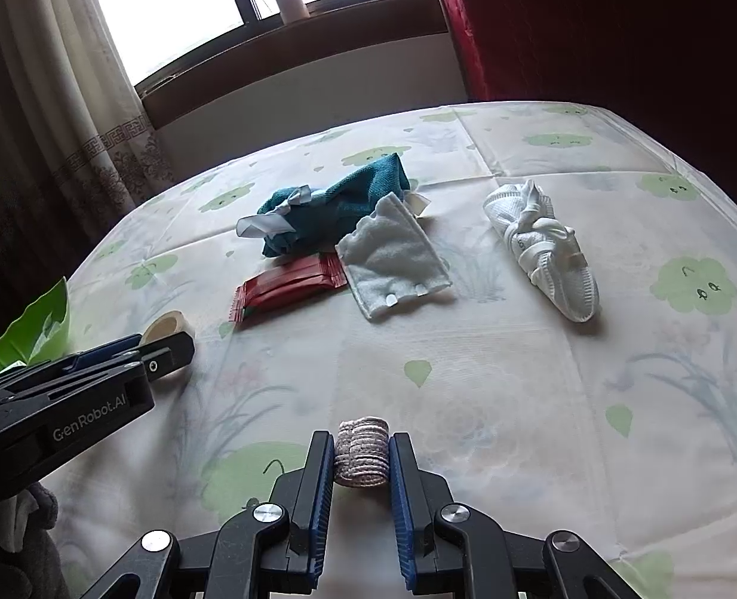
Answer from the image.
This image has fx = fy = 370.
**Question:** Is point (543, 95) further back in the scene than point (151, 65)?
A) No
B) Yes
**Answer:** A

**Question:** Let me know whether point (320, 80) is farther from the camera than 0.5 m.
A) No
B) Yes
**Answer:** B

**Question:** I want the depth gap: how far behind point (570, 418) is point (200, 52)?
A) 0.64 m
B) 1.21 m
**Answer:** A

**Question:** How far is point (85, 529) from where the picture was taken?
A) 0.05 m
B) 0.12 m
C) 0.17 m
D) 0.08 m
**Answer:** B

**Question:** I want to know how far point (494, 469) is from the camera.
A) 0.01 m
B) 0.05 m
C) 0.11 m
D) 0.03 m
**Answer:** C

